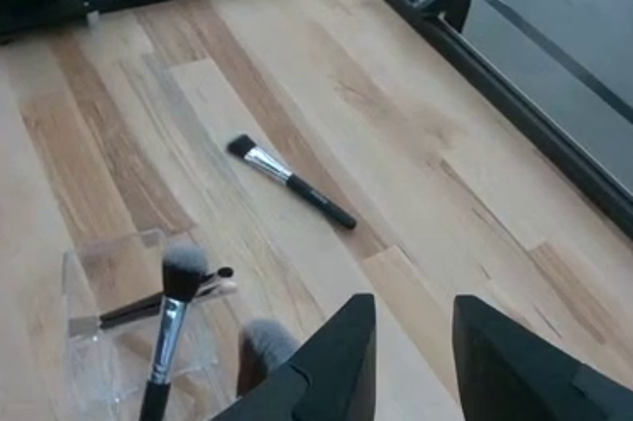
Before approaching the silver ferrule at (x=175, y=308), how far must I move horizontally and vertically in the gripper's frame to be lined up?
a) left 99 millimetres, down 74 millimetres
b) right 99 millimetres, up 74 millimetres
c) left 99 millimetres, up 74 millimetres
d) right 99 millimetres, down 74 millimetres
a

